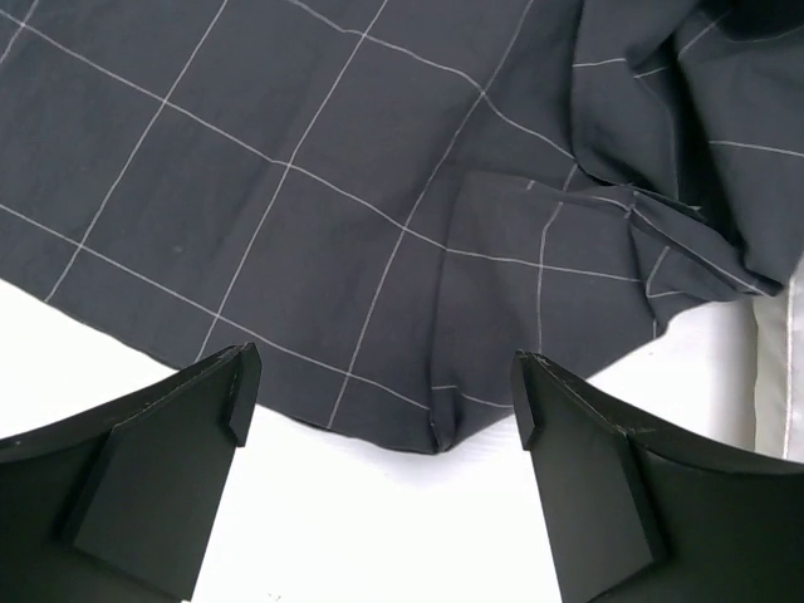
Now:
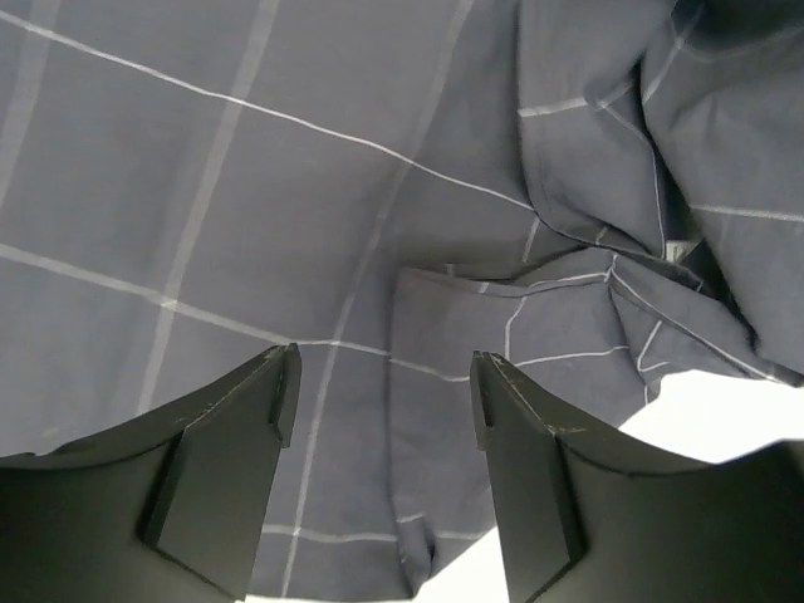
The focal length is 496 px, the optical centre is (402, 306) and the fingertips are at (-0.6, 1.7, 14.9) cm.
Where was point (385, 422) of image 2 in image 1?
[433, 304]
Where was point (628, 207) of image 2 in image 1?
[650, 152]
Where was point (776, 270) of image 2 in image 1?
[771, 191]
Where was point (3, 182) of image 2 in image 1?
[191, 64]
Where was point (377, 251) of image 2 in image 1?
[447, 161]
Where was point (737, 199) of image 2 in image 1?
[747, 136]
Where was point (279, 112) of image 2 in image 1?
[392, 44]
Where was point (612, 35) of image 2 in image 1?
[653, 14]
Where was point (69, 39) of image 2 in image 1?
out of view
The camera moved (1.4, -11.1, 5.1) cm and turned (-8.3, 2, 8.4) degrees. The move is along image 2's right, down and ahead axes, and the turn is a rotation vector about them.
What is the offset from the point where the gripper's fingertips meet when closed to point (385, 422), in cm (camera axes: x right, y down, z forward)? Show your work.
Match in image 1: (433, 304)
Lens distortion: small
Without the rotation = (433, 304) rotated by (8.3, -2, -8.4) degrees = (410, 229)
Shift in y = 229 − 422 = -193 px
Pixels from centre = 229 − 306 = -77 px
Depth = (focal length × move down − pixels from centre × move ahead) ÷ shift = (496 × (-11.1) − (-77) × 5.1) ÷ (-193) = (-5505.6 − (-392.7)) ÷ (-193) = -5112.9 ÷ (-193) = 26.5 cm
Right of the camera = (x − centre x) × depth ÷ focal length = (385 − 402) × 26.5 ÷ 496 = -0.9 cm
Down from the camera = (y − centre y) × depth ÷ focal length = (422 − 306) × 26.5 ÷ 496 = 6.2 cm
From the fingertips = (right, down, depth) − fingertips = (-0.9, 6.2, 26.5) − (-0.6, 1.7, 14.9) = (-0.3, 4.5, 11.6) cm
Between the fingers? no
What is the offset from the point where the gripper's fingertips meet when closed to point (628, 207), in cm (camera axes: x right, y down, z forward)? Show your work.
Match in image 1: (650, 152)
Lens distortion: small
Without the rotation = (650, 152) rotated by (8.3, -2, -8.4) degrees = (612, 36)
Shift in y = 36 − 207 = -171 px
Pixels from centre = 36 − 306 = -270 px
Depth = (focal length × move down − pixels from centre × move ahead) ÷ shift = (496 × (-11.1) − (-270) × 5.1) ÷ (-171) = (-5505.6 − (-1377)) ÷ (-171) = -4128.6 ÷ (-171) = 24.1 cm
Right of the camera ≈ 11.2 cm
Down from the camera ≈ -4.8 cm
From the fingertips = (right, down, depth) − fingertips = (11.2, -4.8, 24.1) − (-0.6, 1.7, 14.9) = (11.8, -6.5, 9.2) cm
Between the fingers? no
